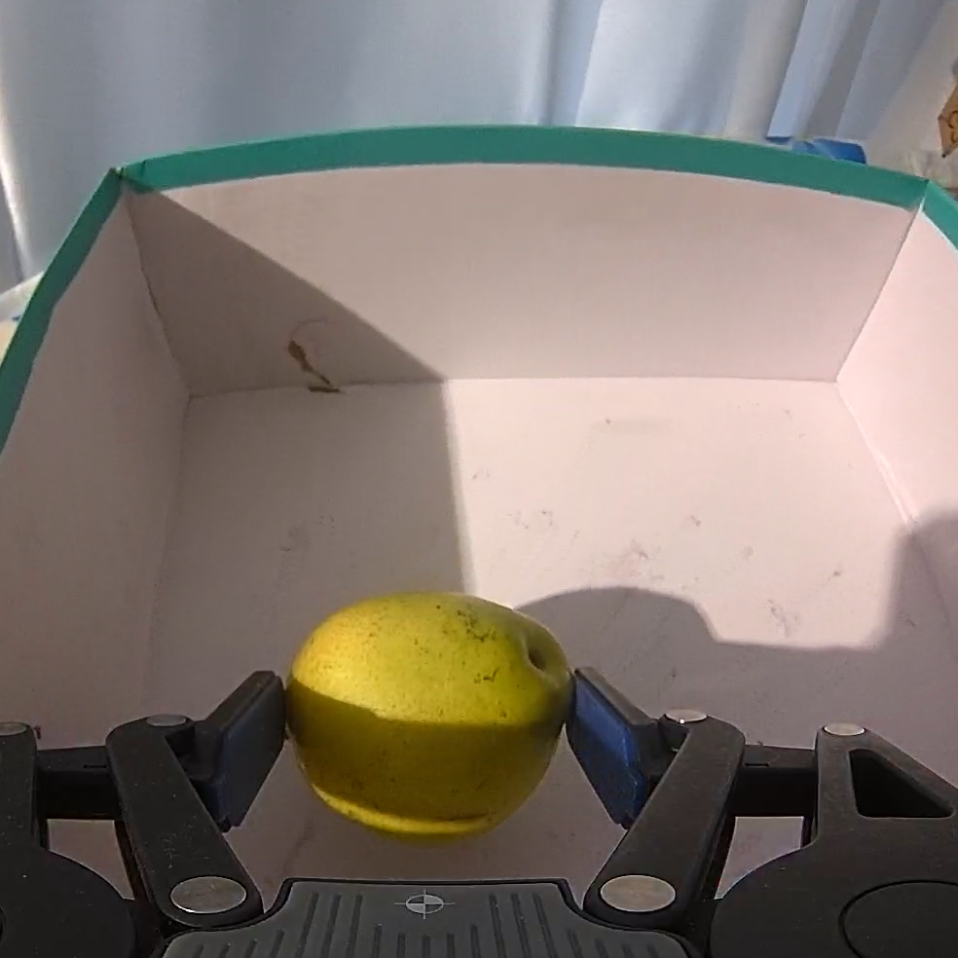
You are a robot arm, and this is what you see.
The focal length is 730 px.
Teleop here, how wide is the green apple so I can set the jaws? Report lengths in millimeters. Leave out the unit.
52
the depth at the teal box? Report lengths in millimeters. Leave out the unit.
160
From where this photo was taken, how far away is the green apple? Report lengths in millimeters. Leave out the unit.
121
